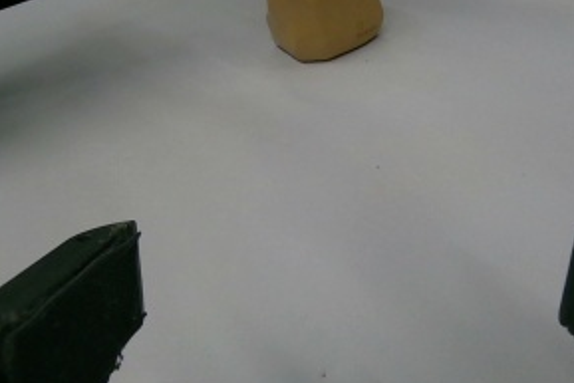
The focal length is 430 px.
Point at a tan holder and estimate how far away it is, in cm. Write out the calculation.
Location: (320, 10)
Opposite edges: (267, 13), (382, 13)
Span in pixels = 382 - 267 = 115 px
Real span ≈ 8.2 cm
Depth = focal length · real span / span in pixels = 430 · 8.2 / 115 = 30.7 cm
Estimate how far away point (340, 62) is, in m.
0.30
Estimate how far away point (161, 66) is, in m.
0.35
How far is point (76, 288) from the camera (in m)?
0.07
